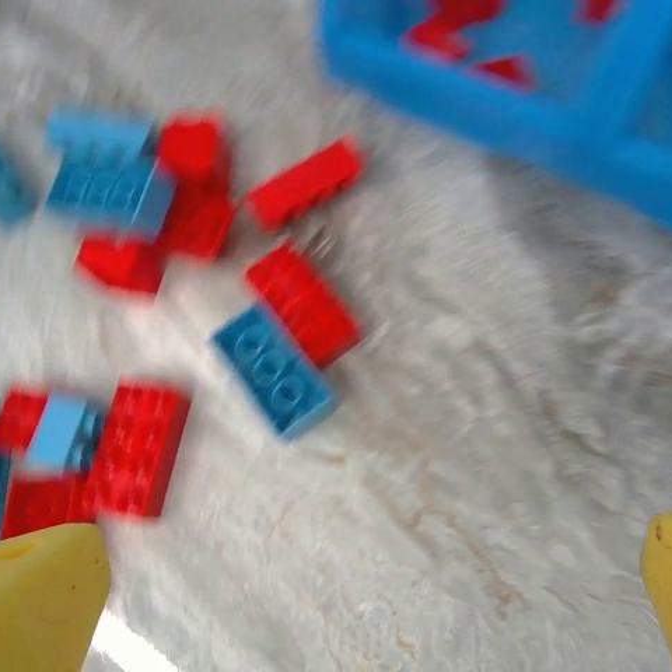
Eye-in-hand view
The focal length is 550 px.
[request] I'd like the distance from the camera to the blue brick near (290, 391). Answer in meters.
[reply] 0.262
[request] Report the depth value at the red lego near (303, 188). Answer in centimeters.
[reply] 28.6
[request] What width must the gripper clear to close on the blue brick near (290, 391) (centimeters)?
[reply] 3.1
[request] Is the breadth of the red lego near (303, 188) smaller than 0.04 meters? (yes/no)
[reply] Yes.
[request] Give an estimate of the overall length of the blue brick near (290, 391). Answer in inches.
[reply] 2.6
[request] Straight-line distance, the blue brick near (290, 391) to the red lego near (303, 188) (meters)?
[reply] 0.107
